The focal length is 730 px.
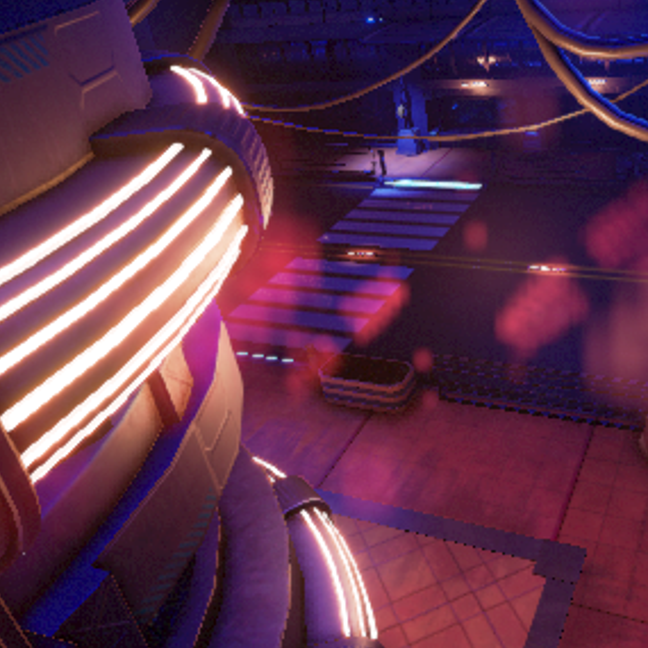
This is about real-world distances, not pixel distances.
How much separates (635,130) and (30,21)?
6020 millimetres

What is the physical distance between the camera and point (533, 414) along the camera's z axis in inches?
617

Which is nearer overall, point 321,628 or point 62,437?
point 62,437

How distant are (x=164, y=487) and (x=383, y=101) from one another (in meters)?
31.5

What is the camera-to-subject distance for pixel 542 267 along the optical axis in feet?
70.8

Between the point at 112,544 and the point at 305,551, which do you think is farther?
the point at 305,551

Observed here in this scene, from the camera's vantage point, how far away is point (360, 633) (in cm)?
666

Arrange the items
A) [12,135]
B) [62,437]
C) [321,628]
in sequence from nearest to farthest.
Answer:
[62,437] < [12,135] < [321,628]

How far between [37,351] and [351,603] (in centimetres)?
520

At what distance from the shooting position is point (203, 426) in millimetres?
4871

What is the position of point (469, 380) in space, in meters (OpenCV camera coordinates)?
(3.68, 1.39, 17.56)

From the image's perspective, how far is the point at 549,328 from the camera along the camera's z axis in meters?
18.7

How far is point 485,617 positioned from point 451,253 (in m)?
14.0

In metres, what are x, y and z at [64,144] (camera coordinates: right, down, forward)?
(-1.16, -0.84, 3.63)

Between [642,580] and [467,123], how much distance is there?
24.4m

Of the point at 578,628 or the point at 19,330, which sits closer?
the point at 19,330

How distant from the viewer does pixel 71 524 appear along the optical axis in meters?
3.89

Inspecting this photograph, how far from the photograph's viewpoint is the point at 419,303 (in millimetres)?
21285

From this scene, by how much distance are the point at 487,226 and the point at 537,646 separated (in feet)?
54.2

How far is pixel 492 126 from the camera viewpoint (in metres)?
31.3

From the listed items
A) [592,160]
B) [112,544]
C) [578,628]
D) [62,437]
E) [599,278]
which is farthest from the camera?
[592,160]

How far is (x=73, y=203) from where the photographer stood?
10.7 ft

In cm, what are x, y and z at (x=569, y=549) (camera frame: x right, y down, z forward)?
(439, 397, 1238)
